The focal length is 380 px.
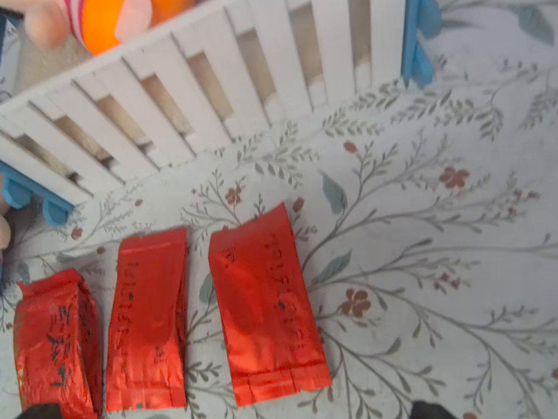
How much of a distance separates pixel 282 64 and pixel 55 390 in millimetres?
237

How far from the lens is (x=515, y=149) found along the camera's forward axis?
0.766 feet

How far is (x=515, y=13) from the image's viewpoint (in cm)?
26.7

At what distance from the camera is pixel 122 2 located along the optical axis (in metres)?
0.214

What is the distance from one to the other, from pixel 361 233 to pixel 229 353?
0.339 feet

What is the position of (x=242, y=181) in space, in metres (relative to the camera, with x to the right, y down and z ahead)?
(-0.028, -0.019, 0.269)

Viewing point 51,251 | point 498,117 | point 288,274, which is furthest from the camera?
point 51,251

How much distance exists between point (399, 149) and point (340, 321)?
0.108 meters

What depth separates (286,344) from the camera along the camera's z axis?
0.696 feet

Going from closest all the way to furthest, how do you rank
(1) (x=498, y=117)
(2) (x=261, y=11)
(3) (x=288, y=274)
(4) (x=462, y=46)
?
(2) (x=261, y=11)
(3) (x=288, y=274)
(1) (x=498, y=117)
(4) (x=462, y=46)

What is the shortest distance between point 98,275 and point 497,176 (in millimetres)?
270

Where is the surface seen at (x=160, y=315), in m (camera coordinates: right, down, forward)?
(-0.077, 0.063, 0.231)

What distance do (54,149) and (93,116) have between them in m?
0.041

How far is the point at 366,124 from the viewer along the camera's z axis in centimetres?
26.3

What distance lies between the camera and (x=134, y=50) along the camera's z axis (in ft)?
0.652

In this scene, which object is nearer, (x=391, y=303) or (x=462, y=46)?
(x=391, y=303)

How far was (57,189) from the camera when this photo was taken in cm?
27.5

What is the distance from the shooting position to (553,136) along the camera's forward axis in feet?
0.760

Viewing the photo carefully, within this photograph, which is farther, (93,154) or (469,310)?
(93,154)

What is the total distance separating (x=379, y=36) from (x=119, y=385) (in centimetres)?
25.5

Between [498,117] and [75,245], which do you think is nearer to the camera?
[498,117]

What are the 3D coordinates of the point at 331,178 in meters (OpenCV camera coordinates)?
(0.033, -0.019, 0.254)

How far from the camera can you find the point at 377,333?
0.212m
